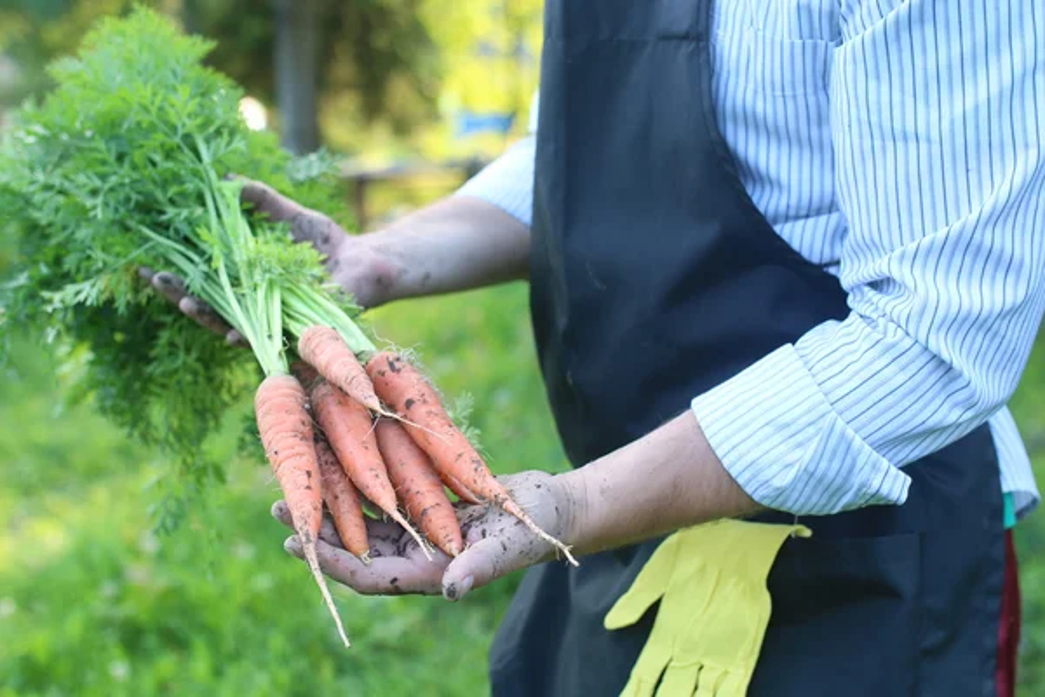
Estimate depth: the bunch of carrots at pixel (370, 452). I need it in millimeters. 1018 millimeters
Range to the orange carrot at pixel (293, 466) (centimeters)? 99.3 centimeters
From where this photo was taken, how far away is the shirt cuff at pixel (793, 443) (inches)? 35.0 inches
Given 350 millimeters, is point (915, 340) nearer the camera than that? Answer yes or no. no
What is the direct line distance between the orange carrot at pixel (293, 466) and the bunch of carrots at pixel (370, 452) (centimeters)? 5.1 centimeters
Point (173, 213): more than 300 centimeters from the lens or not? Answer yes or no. no
